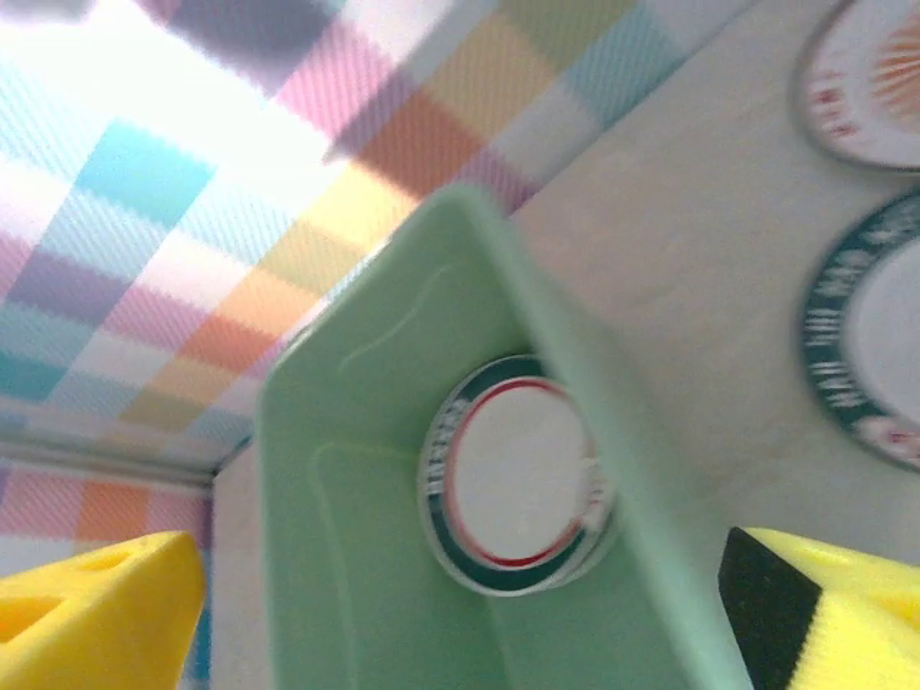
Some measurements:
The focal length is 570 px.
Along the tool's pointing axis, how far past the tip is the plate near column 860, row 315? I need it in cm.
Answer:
Along where the gripper points, the separation between its tips and the plate near column 860, row 315 is 25.4 cm.
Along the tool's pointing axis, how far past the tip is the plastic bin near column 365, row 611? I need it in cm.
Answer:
Along where the gripper points, the separation between its tips and the plastic bin is 19.3 cm.
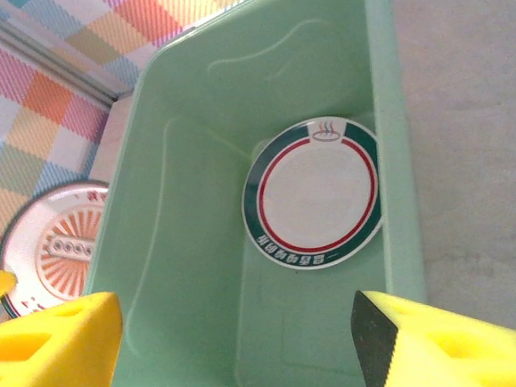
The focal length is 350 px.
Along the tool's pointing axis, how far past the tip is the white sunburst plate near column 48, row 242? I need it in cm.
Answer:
Along where the gripper points, the separation between its tips and the white sunburst plate near column 48, row 242 is 27.7 cm.
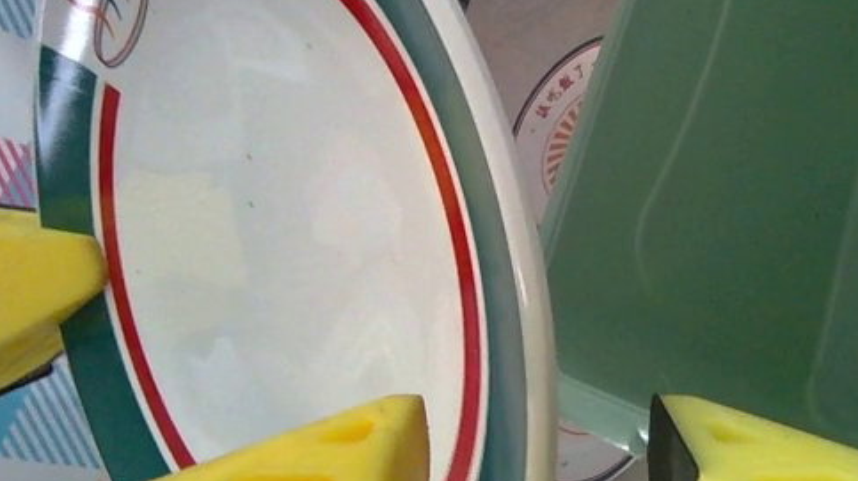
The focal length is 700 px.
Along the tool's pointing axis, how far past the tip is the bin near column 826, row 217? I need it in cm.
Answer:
Along where the gripper points, the separation between its tips and the bin is 25.9 cm.
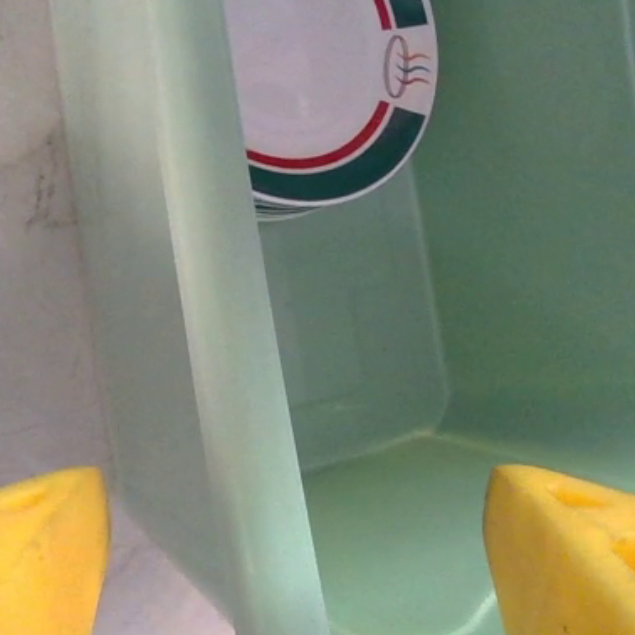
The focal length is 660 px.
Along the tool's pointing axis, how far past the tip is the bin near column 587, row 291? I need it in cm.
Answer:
Along where the gripper points, the separation between its tips and the bin is 20.8 cm.
